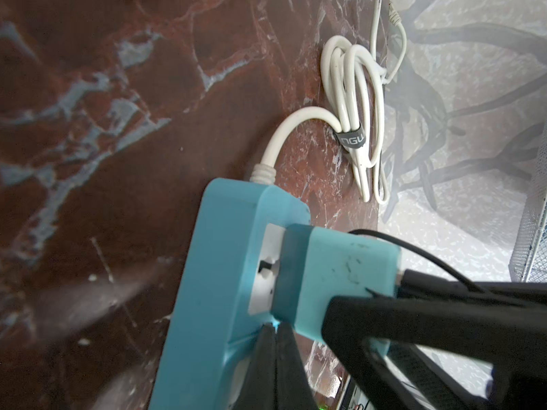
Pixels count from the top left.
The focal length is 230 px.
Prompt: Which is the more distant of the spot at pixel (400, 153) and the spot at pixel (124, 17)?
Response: the spot at pixel (400, 153)

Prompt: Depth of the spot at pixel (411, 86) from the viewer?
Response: 17 inches

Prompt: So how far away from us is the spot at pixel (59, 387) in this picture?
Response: 3 inches

